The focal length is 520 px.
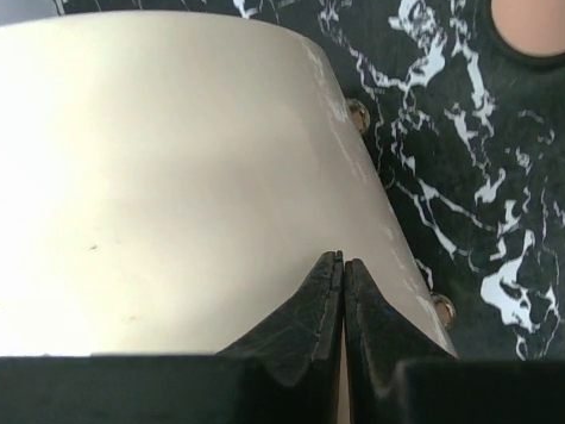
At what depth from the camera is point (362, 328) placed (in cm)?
9.0

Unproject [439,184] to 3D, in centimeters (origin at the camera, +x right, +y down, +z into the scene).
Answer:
(9.2, -1.6, 29.1)

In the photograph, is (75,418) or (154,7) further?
(154,7)

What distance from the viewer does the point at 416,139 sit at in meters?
0.29

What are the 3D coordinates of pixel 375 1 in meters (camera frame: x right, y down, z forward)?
(0.054, -0.121, 0.289)

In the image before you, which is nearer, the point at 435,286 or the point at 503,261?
the point at 503,261

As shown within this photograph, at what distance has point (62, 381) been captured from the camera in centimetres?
3.5

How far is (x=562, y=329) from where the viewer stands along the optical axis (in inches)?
10.68

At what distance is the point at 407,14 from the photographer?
0.922 ft

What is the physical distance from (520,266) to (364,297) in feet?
0.68

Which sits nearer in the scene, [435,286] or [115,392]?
[115,392]

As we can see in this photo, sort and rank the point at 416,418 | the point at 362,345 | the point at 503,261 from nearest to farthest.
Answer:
the point at 416,418 < the point at 362,345 < the point at 503,261

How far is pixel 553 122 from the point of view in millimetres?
253

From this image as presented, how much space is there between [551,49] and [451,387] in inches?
8.52

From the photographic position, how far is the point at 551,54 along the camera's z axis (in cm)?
20.4

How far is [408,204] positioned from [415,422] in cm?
28.2

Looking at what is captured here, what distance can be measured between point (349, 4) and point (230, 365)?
11.69 inches

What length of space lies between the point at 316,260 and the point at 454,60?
0.18m

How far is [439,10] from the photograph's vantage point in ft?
0.89

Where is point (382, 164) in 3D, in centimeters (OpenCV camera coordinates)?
(6.1, -2.9, 30.8)

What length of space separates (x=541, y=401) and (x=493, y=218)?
0.27 m

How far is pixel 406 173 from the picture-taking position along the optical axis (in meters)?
0.30

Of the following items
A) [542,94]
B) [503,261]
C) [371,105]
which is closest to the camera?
[542,94]
